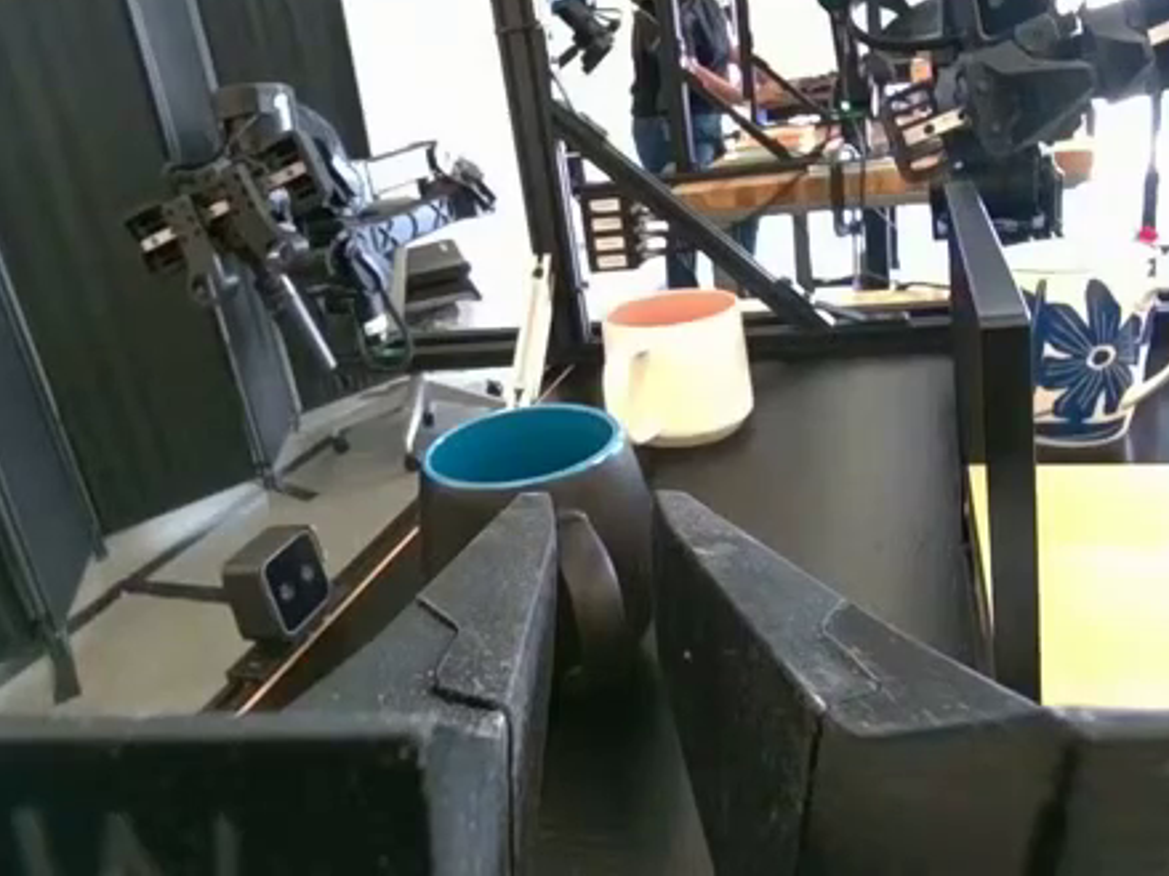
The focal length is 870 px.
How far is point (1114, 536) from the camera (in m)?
0.328
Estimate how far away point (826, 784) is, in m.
0.057
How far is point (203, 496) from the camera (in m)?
2.508
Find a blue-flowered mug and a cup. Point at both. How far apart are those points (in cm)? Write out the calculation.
Blue-flowered mug: at (1090, 288), depth ≈ 44.8 cm
Cup: at (677, 360), depth ≈ 51.6 cm
Gap across the image ≈ 20.8 cm
Depth gap = 51.6 − 44.8 = 6.8 cm
Total distance = √(gap across the image² + depth gap²) = √(20.8² + 6.8²) = 21.9 cm
